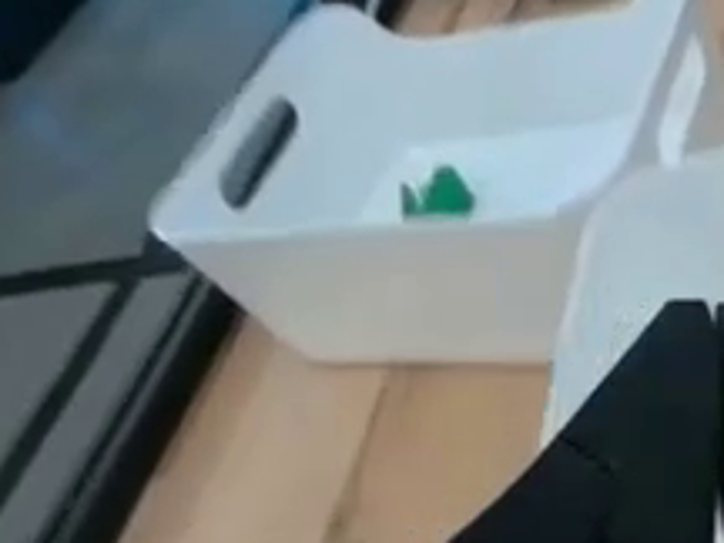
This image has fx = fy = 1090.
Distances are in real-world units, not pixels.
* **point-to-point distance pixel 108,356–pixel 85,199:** 0.632 meters
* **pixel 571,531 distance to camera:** 0.063 meters
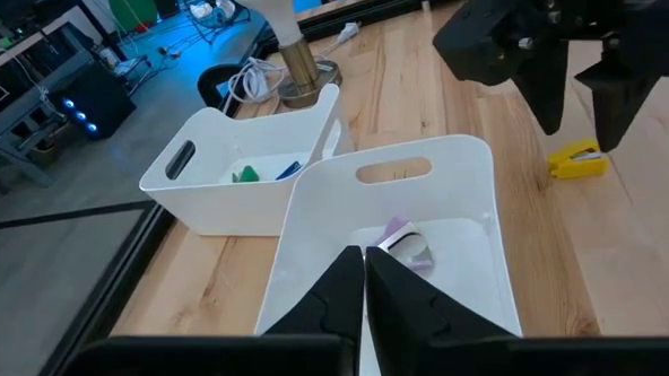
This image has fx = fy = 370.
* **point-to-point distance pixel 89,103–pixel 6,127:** 0.586 meters
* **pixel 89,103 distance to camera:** 3.030 meters
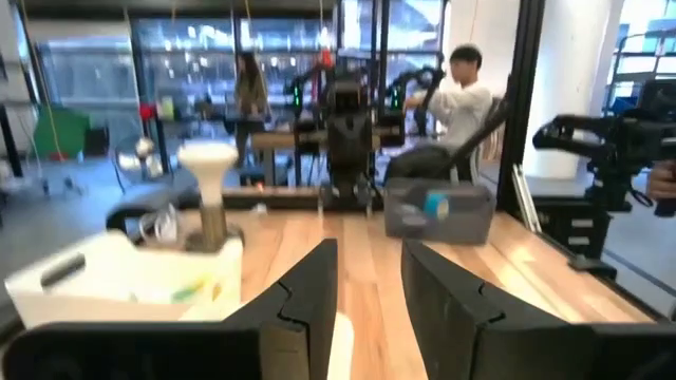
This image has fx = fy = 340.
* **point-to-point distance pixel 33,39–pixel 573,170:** 6.643 meters
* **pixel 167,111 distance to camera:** 3.860 meters
